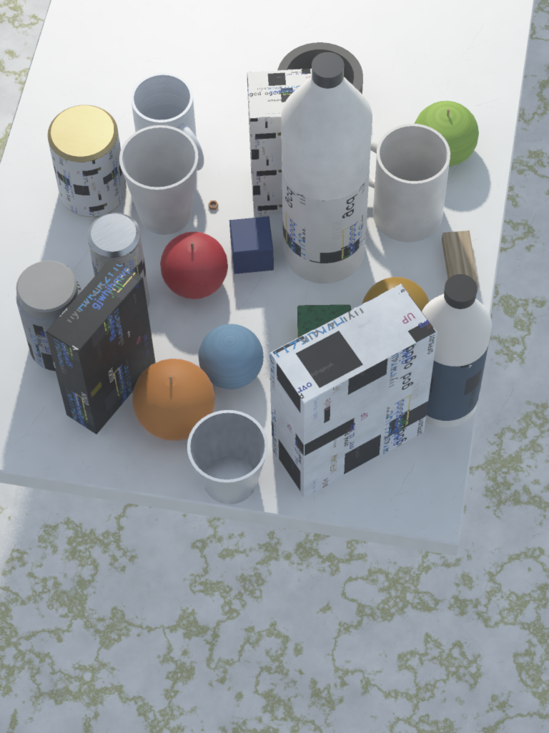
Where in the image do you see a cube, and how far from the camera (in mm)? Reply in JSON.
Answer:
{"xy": [251, 245], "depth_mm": 1839}

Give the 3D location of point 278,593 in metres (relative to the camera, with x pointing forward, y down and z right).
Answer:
(2.408, 0.312, 0.005)

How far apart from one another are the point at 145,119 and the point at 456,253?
36.0cm

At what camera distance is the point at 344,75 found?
197.7cm

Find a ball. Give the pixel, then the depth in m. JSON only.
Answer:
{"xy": [231, 356], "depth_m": 1.751}

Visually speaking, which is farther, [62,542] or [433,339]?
[62,542]

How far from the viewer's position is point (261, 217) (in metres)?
1.855

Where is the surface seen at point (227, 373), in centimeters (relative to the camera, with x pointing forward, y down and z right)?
(175.6, 0.7, -4.7)

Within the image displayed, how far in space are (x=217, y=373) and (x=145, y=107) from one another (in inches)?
13.60

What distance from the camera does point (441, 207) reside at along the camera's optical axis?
73.46 inches

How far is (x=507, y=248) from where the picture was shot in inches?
105.41

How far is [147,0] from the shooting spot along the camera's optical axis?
2.058 m

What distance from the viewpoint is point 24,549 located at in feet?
8.021

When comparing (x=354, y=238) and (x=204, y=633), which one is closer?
(x=354, y=238)

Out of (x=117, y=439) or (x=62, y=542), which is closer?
(x=117, y=439)

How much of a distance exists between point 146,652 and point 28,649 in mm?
160

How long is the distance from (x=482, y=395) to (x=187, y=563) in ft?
1.638

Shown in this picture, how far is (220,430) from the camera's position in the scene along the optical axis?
172.6cm

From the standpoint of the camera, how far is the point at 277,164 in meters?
1.827
